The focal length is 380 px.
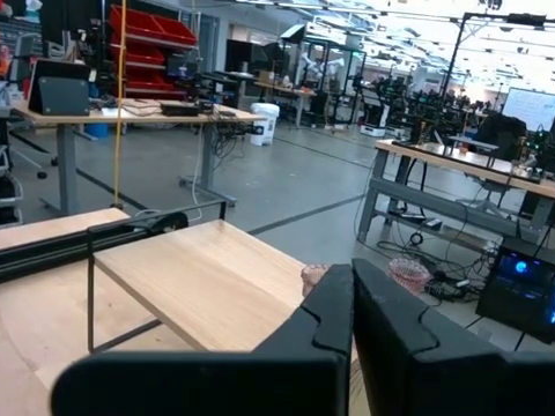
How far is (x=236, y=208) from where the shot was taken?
3209 millimetres

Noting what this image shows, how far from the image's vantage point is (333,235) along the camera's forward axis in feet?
9.842

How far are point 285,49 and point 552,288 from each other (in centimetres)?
475.6

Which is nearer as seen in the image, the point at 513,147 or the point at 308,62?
the point at 513,147

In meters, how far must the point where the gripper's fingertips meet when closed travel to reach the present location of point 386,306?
0.036

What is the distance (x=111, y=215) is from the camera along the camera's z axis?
2.875ft

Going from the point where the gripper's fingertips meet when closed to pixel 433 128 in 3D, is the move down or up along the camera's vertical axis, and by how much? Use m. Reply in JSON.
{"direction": "up", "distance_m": 0.646}

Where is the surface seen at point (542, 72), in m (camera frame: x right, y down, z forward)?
(2.780, -1.429, 3.617)

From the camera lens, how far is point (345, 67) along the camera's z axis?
5451 millimetres

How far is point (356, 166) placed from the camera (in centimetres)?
503.7

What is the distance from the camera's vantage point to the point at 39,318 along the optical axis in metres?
0.557

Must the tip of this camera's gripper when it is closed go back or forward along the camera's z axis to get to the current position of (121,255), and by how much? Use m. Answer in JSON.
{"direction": "forward", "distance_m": 0.355}

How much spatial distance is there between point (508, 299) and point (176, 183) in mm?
2857

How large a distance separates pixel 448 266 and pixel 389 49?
360.2cm

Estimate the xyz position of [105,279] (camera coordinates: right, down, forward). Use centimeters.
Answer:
(-29.3, 12.2, 66.5)

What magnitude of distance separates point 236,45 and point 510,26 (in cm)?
376.6

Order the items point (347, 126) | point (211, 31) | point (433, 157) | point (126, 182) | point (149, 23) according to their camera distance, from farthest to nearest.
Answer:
point (347, 126), point (211, 31), point (149, 23), point (126, 182), point (433, 157)

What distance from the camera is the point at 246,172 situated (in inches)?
163.41

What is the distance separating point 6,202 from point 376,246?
7.816 feet

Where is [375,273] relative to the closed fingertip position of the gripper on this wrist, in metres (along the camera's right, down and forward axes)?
(0.003, -0.003, -0.018)

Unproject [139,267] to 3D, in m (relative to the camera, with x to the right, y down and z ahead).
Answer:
(-0.159, 0.069, 0.447)

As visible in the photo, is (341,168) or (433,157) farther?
(341,168)

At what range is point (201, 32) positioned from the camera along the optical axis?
17.716ft

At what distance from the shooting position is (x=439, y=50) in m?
4.769

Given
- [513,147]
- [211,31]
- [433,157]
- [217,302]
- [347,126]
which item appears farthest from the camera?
[347,126]

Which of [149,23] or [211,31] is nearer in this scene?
[149,23]

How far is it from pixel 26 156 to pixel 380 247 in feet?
10.657
